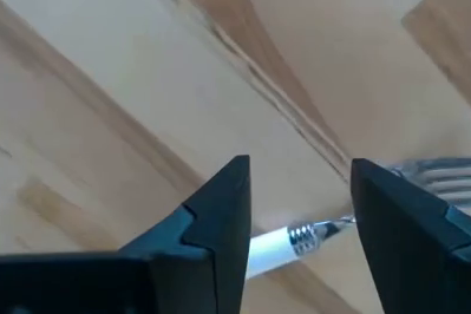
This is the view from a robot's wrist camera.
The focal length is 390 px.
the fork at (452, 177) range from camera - 0.141 m
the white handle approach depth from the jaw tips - 0.019 m
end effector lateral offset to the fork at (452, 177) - 0.055 m to the right
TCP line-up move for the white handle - 0.012 m to the left, then 0.046 m down
